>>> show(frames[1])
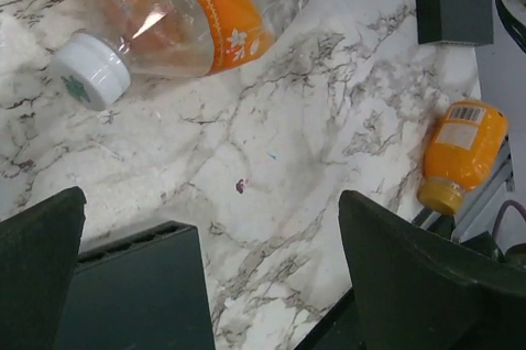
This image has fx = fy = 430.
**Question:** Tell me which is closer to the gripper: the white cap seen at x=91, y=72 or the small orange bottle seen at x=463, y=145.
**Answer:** white cap

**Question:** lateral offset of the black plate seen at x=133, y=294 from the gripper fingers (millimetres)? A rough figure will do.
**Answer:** left 41

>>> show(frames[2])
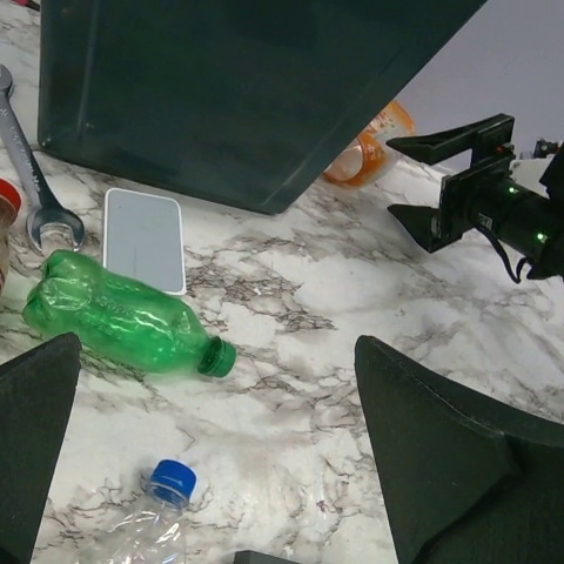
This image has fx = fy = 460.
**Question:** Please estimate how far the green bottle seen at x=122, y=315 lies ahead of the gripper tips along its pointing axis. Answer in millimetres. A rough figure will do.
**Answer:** 108

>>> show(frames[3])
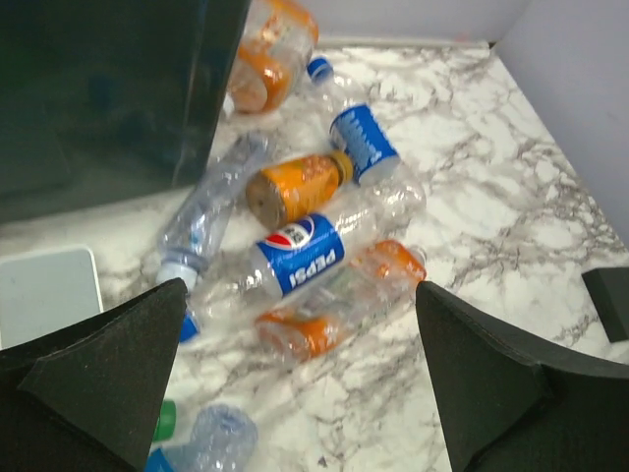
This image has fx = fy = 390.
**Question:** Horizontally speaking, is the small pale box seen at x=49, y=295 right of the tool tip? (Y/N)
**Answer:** N.

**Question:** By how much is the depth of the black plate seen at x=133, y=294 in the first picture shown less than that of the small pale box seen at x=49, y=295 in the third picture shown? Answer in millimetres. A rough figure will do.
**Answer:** 86

